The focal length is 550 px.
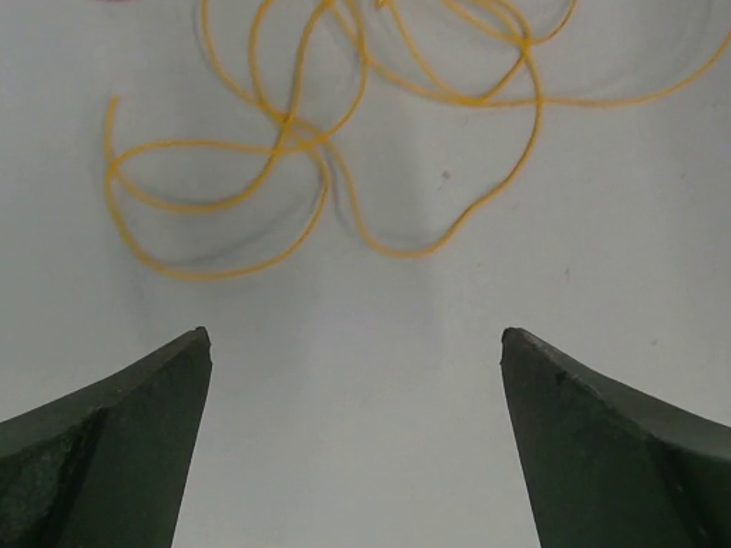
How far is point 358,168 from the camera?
25.8cm

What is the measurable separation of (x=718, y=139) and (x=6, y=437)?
12.79 inches

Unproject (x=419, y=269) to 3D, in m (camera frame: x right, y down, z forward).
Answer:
(0.026, -0.002, 0.268)

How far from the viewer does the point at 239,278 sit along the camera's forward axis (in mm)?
255

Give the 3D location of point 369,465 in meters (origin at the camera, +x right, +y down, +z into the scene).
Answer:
(0.002, 0.096, 0.276)

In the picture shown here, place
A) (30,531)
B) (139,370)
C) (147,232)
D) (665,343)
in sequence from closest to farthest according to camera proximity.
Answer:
(30,531) → (139,370) → (147,232) → (665,343)

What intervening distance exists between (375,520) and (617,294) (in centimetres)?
17.0

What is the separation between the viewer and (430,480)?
282 mm

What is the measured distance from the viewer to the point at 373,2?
0.25m

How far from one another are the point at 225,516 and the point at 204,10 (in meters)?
0.24

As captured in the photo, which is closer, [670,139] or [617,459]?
[617,459]

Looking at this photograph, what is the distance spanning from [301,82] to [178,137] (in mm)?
60

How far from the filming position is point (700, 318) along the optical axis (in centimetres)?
29.5

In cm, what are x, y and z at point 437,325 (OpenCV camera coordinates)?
(3.5, 2.5, 27.3)

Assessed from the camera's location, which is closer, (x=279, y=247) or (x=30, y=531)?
(x=30, y=531)

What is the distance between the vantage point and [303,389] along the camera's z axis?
0.27 meters

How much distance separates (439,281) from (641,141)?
125 mm

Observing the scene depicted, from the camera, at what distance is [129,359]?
252 millimetres

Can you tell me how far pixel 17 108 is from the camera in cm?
23.3

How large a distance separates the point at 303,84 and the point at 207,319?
11.7 centimetres

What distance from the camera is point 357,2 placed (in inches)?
9.81

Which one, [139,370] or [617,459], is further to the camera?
[139,370]

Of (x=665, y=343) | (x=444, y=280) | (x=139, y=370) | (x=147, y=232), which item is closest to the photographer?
(x=139, y=370)
